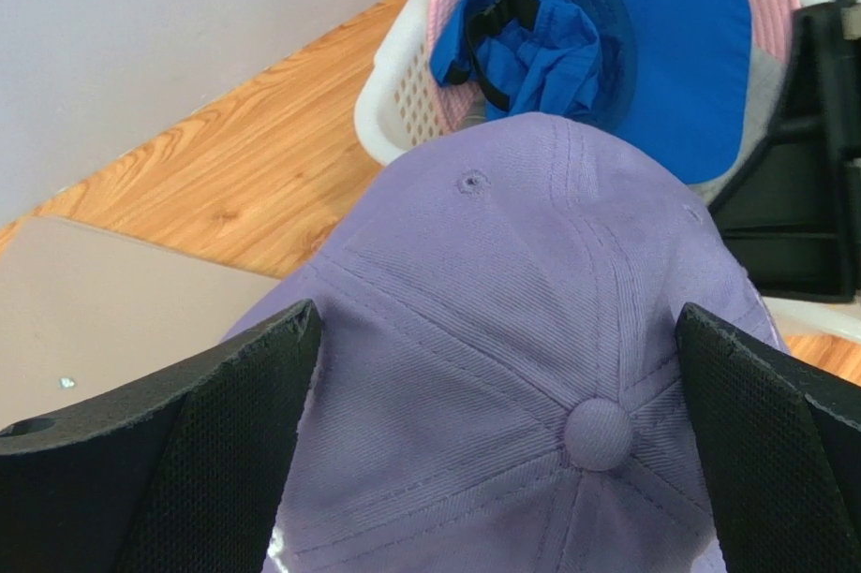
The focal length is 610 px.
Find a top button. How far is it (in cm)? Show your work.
Pixel: (598, 433)
Opposite edges: (598, 398), (598, 471)
Size in the image = 471 - 398 = 73 px
True size ≈ 1.6 cm
Distance from the camera = focal length * true size / size in the image = 610 * 1.6 / 73 = 13.4 cm
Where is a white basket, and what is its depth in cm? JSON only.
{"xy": [398, 110], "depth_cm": 36.9}
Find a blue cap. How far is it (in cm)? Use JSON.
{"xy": [659, 47], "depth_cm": 42.3}
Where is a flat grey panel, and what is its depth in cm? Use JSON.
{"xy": [74, 320], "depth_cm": 37.2}
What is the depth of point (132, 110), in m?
0.411
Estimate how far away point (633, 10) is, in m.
0.419
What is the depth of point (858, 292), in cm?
20.4
